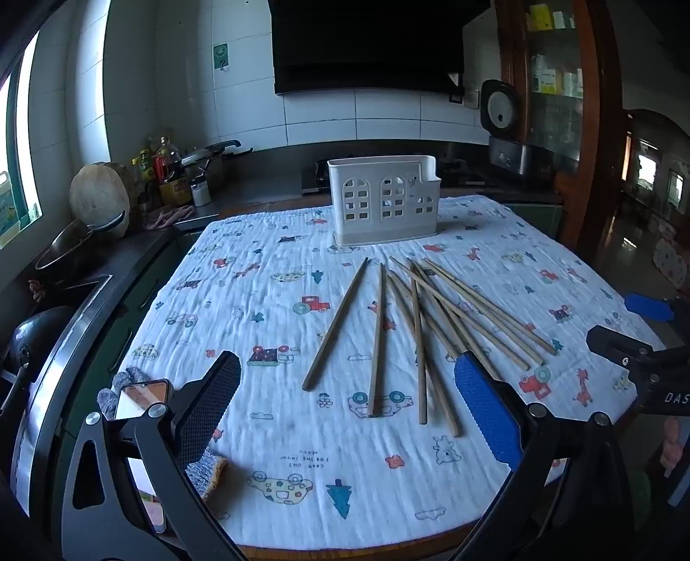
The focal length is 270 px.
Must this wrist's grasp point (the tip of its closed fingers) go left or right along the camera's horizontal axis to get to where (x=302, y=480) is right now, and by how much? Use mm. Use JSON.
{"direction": "left", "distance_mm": 34}

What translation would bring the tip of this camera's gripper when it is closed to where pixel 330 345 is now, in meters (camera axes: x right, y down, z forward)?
(-0.018, 0.036, 0.143)

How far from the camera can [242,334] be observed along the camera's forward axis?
28.9 cm

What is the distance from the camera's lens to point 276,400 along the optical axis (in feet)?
0.716

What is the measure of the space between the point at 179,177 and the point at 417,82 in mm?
1099

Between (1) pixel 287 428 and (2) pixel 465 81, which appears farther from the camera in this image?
(2) pixel 465 81

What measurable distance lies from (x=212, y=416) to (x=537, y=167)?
1.281 m

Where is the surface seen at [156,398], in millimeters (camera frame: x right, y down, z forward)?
(-189, 118, 191)

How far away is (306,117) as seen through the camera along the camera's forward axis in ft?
3.454

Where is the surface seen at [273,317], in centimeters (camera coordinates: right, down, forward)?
(-9.1, 4.8, 31.3)

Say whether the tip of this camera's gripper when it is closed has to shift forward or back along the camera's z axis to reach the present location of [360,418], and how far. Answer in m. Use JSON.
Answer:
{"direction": "forward", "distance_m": 0.071}

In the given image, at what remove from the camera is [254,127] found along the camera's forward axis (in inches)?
40.83

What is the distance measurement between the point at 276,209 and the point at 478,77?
130.3 cm

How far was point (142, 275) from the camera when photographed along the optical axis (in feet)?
1.784

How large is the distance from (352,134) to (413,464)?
1273 mm

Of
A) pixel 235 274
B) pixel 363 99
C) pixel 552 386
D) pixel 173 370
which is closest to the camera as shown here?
pixel 552 386

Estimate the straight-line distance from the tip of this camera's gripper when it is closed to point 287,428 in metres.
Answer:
0.123

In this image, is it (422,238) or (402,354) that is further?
(422,238)

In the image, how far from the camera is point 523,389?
199mm

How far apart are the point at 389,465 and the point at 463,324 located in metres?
0.179

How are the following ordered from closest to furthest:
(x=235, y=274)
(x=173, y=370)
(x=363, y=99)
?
(x=173, y=370) < (x=235, y=274) < (x=363, y=99)

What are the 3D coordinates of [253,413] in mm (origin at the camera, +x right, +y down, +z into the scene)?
(-85, 120, 206)

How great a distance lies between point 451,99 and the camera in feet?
3.486

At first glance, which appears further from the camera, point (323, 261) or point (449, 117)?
point (449, 117)

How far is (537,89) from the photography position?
83.0 centimetres

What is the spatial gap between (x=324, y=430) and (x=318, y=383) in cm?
4.9

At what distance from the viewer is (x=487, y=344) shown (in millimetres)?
254
